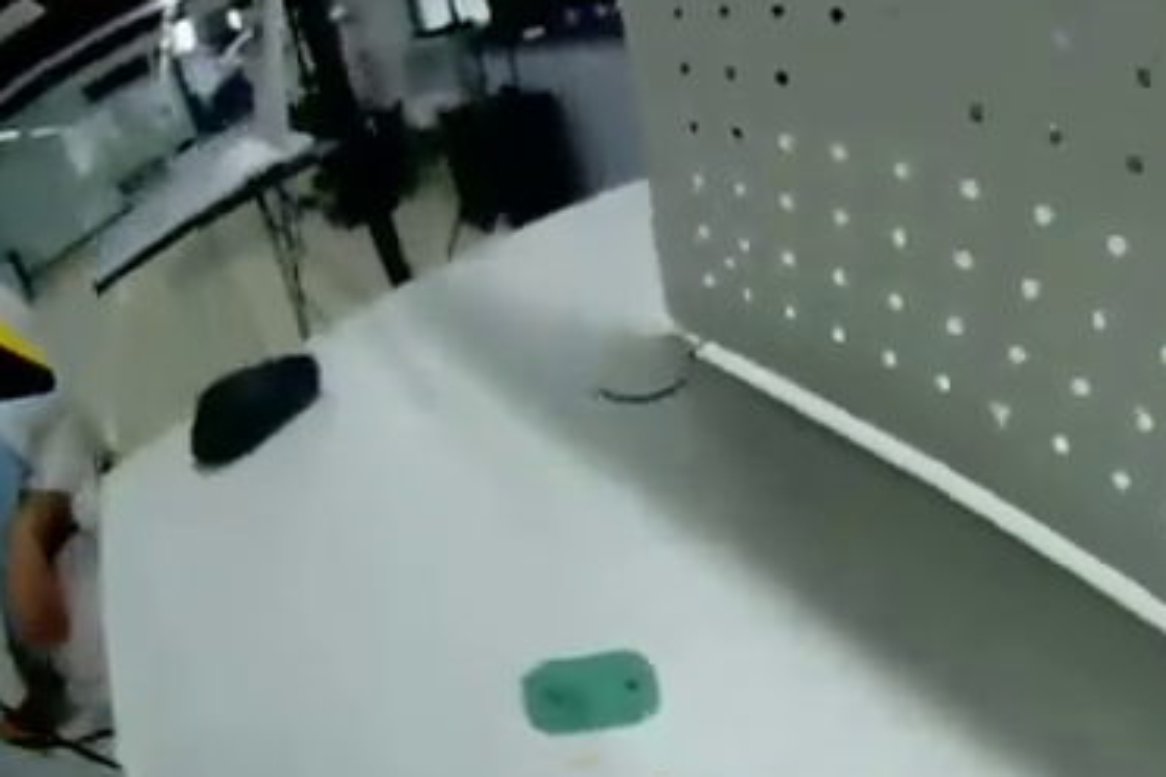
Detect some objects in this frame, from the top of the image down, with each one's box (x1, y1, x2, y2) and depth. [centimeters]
white desk: [94, 128, 323, 295], 58.0 cm
black computer mouse: [191, 354, 320, 467], 34.5 cm
green plastic plate: [523, 649, 658, 736], 21.0 cm

